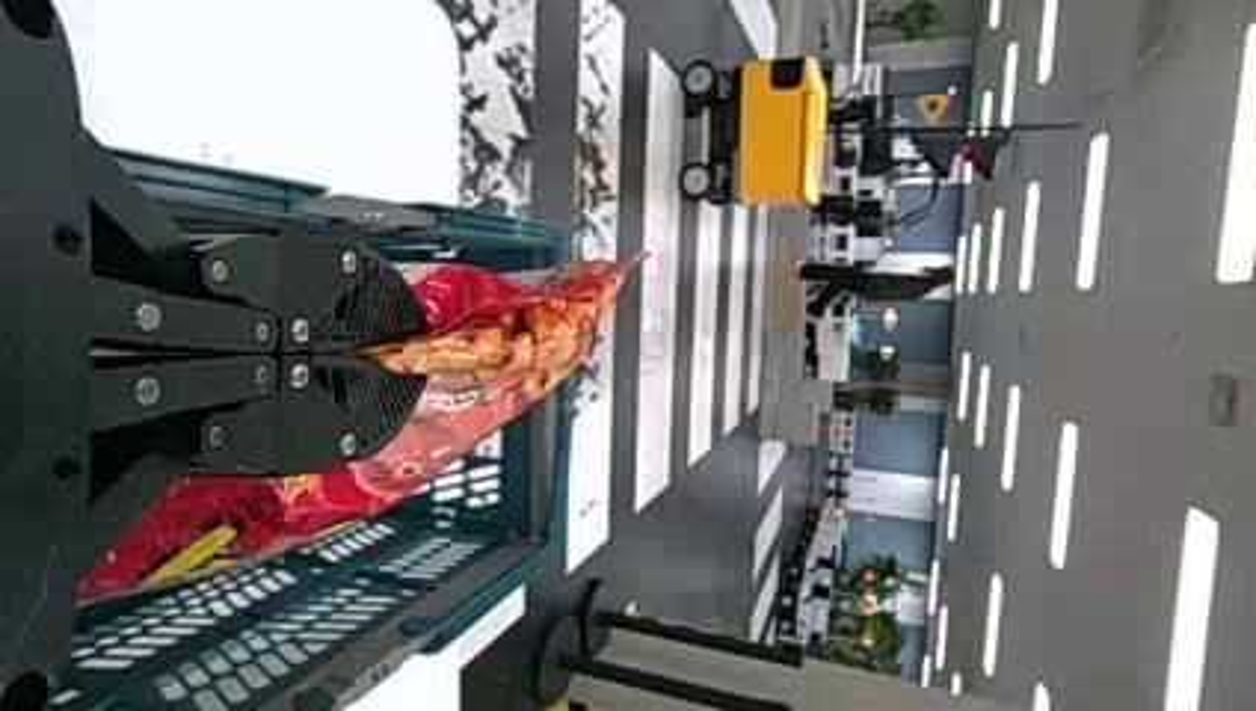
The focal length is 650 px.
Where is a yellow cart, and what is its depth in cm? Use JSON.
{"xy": [765, 99], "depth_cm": 325.4}
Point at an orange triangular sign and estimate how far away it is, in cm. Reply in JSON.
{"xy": [934, 102], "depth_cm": 346.0}
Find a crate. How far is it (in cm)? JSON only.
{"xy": [279, 632], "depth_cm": 28.3}
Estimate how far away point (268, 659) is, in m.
0.26
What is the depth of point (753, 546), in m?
6.55
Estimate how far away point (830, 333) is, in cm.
876.4
